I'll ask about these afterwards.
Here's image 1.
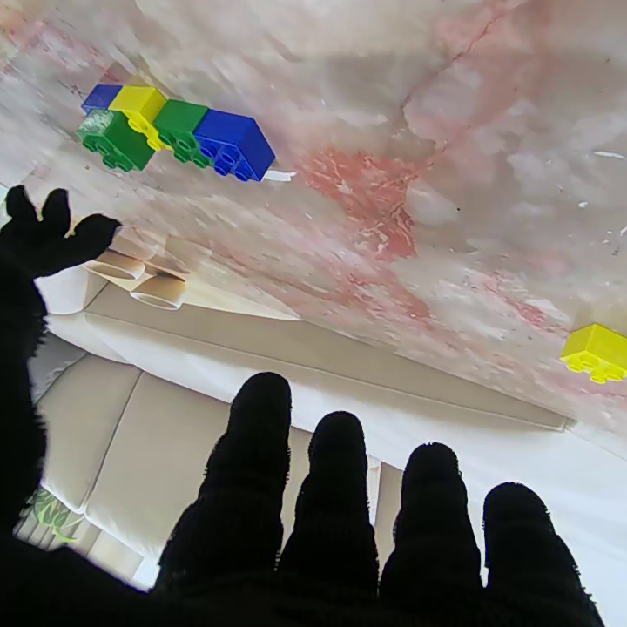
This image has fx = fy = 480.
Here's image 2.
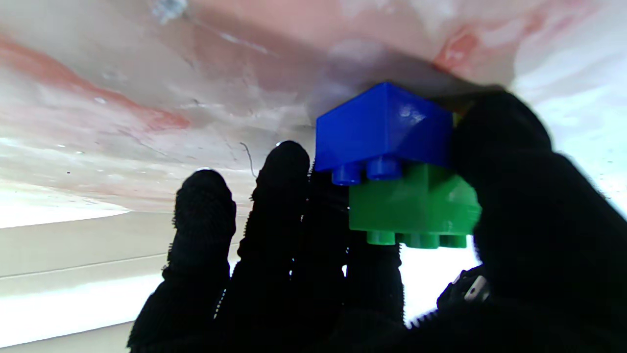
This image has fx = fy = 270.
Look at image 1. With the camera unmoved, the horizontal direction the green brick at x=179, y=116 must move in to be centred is right.
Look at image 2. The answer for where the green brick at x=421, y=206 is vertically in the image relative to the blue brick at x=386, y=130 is down.
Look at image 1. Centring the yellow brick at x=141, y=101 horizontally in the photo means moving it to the right.
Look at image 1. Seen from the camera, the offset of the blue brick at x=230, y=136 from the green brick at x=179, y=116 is 3.1 cm to the right, 1.7 cm down and 1.5 cm back.
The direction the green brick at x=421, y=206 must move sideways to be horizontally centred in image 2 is left.
